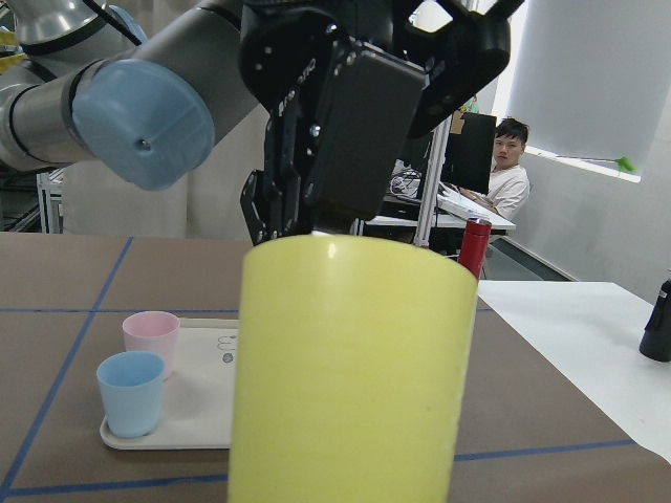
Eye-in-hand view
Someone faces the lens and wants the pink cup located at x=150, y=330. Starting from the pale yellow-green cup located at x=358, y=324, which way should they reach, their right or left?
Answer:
right
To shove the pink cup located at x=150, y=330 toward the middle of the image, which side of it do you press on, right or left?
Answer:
left
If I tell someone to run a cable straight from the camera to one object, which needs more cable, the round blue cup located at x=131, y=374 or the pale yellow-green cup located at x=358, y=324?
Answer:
the round blue cup
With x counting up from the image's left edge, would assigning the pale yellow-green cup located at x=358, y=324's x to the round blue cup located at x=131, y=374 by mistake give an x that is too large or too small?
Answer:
too large
